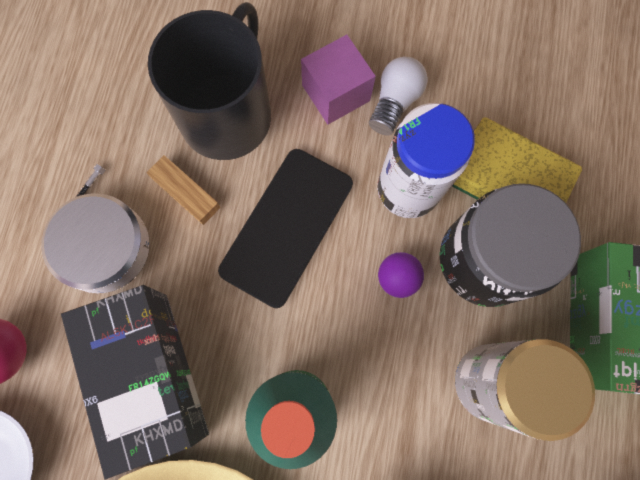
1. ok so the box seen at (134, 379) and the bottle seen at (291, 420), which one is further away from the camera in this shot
The box.
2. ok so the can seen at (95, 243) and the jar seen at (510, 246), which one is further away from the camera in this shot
The can.
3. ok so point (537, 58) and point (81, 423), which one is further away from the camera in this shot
Point (537, 58).
